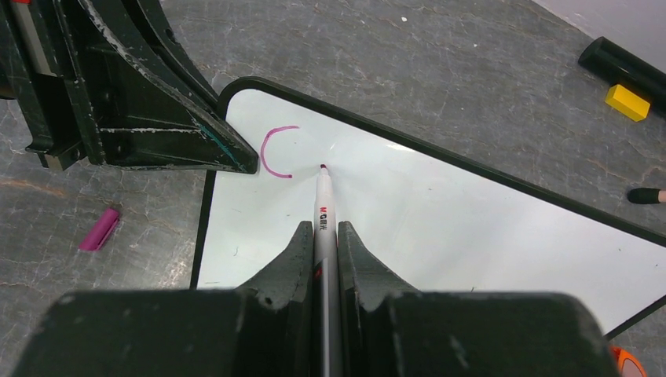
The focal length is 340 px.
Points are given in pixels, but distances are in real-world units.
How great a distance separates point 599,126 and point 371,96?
0.303 m

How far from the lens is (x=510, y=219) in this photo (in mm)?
196

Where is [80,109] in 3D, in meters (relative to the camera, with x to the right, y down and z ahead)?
(-0.121, -0.039, 0.161)

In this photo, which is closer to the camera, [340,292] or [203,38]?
[340,292]

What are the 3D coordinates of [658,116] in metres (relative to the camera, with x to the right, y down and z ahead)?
(0.439, -0.098, 0.451)

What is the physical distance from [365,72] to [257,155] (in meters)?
0.248

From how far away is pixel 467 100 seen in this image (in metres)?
0.410

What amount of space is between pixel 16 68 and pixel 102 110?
0.110 feet

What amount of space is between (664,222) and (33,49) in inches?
23.78

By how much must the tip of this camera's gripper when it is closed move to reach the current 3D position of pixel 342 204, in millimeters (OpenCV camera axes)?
(8, -8, 58)

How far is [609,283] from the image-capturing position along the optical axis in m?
0.212

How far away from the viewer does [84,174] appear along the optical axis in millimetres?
319

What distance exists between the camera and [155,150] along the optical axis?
191mm

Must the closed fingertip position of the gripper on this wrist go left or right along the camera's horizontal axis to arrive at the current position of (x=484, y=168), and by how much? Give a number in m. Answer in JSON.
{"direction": "right", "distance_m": 0.083}

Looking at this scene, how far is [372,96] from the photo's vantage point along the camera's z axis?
0.390 metres

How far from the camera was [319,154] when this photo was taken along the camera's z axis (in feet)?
0.623

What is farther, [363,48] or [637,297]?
[363,48]

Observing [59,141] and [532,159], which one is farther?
[532,159]

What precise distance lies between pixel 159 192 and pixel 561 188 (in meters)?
0.445

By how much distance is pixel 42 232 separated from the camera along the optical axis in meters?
0.301

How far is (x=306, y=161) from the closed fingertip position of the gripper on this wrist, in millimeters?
57

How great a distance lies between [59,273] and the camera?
29.6cm

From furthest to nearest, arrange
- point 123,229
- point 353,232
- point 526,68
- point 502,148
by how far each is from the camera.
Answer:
point 526,68, point 502,148, point 123,229, point 353,232

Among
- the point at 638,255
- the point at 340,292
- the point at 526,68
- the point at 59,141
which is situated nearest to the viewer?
the point at 340,292

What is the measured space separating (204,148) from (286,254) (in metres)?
0.109

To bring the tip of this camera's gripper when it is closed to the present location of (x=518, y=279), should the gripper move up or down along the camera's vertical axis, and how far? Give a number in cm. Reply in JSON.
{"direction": "down", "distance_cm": 4.2}

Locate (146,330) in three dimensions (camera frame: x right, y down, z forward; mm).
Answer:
(-17, 13, 32)
